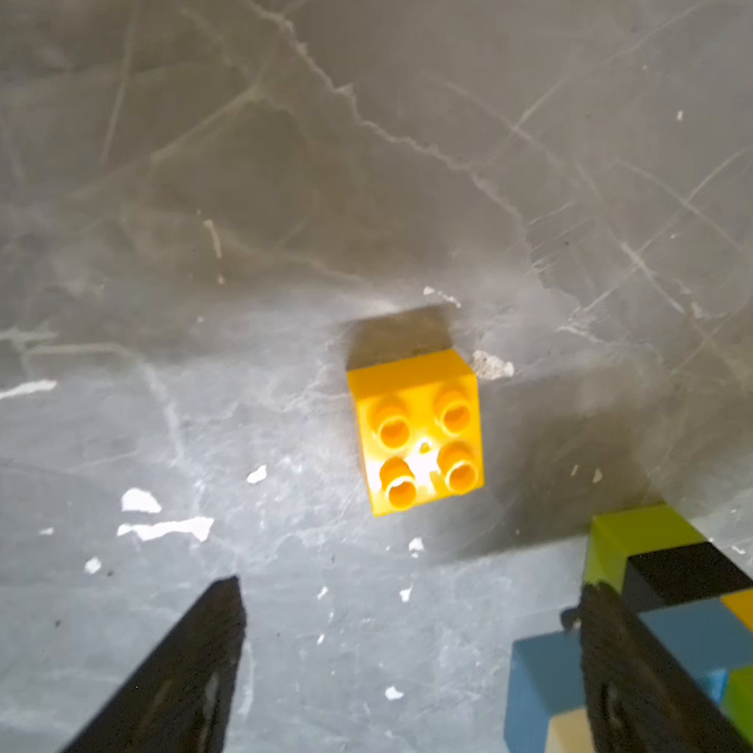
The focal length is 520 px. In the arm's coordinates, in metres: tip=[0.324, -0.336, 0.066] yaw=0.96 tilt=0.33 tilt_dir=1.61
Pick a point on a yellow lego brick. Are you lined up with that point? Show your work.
Yellow lego brick: at (415, 398)
Going straight down, the gripper lands at: (348, 454)
Gap right in the image ≈ 0.015 m
Gap up in the image ≈ 0.023 m
Image right, in the arm's axes = (cos(yaw), sin(yaw)) = (cos(0.96), sin(0.96)) = (0.574, 0.819)
Image up, in the arm's axes = (-sin(yaw), cos(yaw)) = (-0.819, 0.574)
Move = gap right × image right + gap up × image up = 0.015 × (0.574, 0.819) + 0.023 × (-0.819, 0.574) = (-0.010, 0.025) m
New position = tip + move = (0.324, -0.336) + (-0.010, 0.025) = (0.314, -0.311) m
Length of the move = √((-0.010)² + 0.025²) = 0.027 m
Lined up (within 0.02 m)? 0.027 ≥ 0.02, so no
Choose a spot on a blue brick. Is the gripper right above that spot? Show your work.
Blue brick: at (699, 630)
Going straight down, the gripper lands at: (348, 454)
Gap right in the image ≈ 0.084 m
Gap up in the image ≈ -0.036 m
Image right, in the arm's axes = (cos(yaw), sin(yaw)) = (cos(0.96), sin(0.96)) = (0.574, 0.819)
Image up, in the arm's axes = (-sin(yaw), cos(yaw)) = (-0.819, 0.574)
Move = gap right × image right + gap up × image up = 0.084 × (0.574, 0.819) + (-0.036) × (-0.819, 0.574) = (0.078, 0.048) m
New position = tip + move = (0.324, -0.336) + (0.078, 0.048) = (0.402, -0.288) m
Length of the move = √(0.078² + 0.048²) = 0.092 m
Lined up (within 0.02 m)? 0.092 ≥ 0.02, so no
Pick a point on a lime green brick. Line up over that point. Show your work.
Lime green brick: at (642, 530)
Going straight down, the gripper lands at: (348, 454)
Gap right in the image ≈ 0.096 m
Gap up in the image ≈ -0.036 m
Image right, in the arm's axes = (cos(yaw), sin(yaw)) = (cos(0.96), sin(0.96)) = (0.574, 0.819)
Image up, in the arm's axes = (-sin(yaw), cos(yaw)) = (-0.819, 0.574)
Move = gap right × image right + gap up × image up = 0.096 × (0.574, 0.819) + (-0.036) × (-0.819, 0.574) = (0.085, 0.058) m
New position = tip + move = (0.324, -0.336) + (0.085, 0.058) = (0.409, -0.278) m
Length of the move = √(0.085² + 0.058²) = 0.103 m
Lined up before the move (within 0.02 m)? 0.103 ≥ 0.02, so no
